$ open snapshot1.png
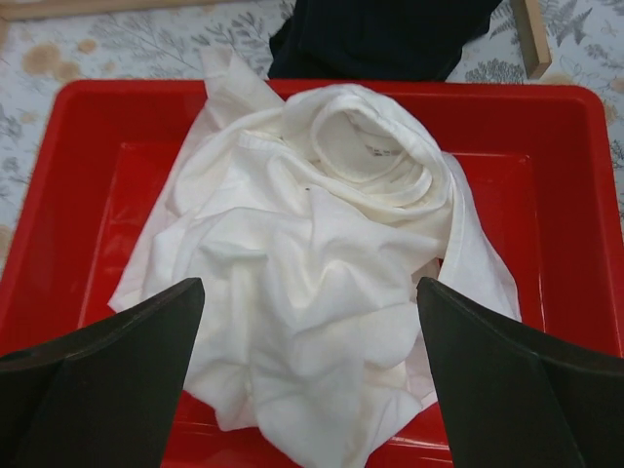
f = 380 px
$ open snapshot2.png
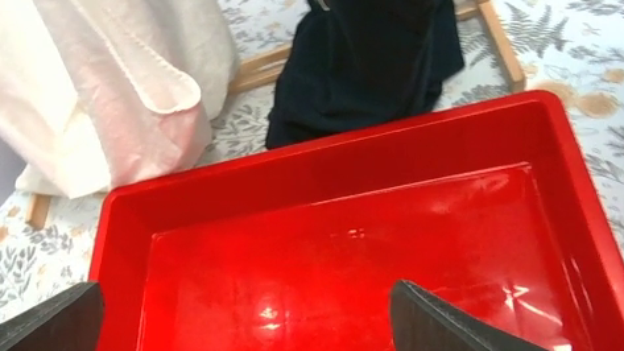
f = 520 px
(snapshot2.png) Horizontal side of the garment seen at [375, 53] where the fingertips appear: left
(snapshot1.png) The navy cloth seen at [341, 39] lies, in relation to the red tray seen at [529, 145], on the left side of it in the image.
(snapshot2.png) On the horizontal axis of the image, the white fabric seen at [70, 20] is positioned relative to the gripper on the left.
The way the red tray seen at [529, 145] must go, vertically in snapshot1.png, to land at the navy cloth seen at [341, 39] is up.
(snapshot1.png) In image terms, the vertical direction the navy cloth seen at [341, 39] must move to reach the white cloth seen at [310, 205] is down.
